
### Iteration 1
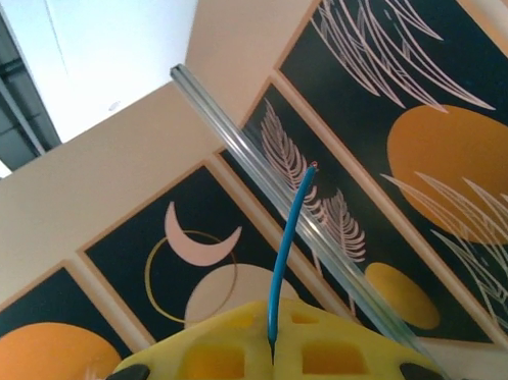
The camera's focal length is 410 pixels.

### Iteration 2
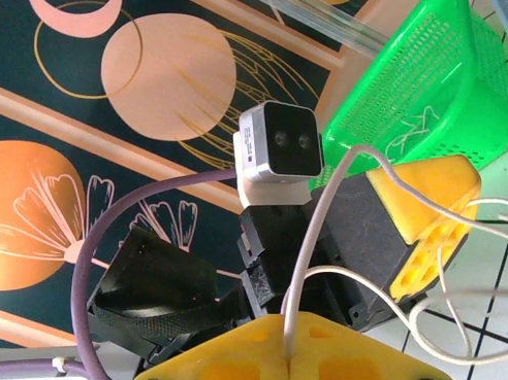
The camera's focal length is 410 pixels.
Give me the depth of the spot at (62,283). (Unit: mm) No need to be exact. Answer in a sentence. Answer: I'd say 733 mm.
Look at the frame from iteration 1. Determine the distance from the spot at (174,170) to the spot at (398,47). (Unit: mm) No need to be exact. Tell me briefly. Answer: Roughly 554 mm.
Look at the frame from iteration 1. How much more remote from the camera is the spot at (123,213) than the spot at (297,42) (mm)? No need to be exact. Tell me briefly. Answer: Something like 228 mm.
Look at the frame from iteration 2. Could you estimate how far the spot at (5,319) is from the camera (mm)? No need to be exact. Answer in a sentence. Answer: The depth is 714 mm.
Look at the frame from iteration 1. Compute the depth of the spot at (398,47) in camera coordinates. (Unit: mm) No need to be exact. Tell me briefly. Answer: Estimated at 480 mm.
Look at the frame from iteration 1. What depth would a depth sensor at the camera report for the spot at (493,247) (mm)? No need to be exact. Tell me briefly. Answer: Somewhere near 566 mm.
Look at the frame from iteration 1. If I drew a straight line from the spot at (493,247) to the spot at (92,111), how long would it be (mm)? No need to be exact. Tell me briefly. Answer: 3032 mm
